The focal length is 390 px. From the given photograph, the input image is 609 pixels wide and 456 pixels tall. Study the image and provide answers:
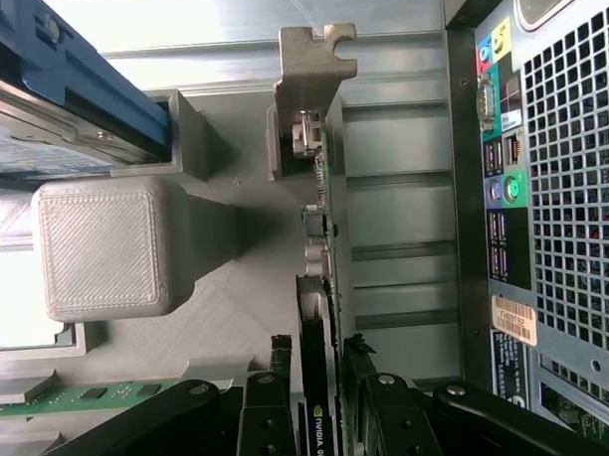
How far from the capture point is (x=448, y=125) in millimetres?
216

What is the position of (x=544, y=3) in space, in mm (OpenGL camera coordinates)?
(95, 89, -154)

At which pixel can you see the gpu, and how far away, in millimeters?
(317, 393), 144 millimeters

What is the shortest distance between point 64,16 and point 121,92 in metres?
0.140

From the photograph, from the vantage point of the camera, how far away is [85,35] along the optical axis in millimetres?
221

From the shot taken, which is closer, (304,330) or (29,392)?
(304,330)

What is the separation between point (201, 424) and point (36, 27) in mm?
98

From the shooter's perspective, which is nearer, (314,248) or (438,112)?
(314,248)

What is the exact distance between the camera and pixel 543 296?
162mm

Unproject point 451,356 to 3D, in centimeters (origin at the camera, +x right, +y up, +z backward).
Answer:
(8.4, -7.4, -22.4)

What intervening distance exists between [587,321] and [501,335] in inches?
2.82

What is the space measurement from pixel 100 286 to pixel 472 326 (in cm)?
19.1

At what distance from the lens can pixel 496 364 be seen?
20.9 cm

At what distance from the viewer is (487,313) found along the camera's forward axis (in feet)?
0.684

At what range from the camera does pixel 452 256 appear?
8.82 inches

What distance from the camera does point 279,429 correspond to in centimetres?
7.8

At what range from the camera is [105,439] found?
76mm
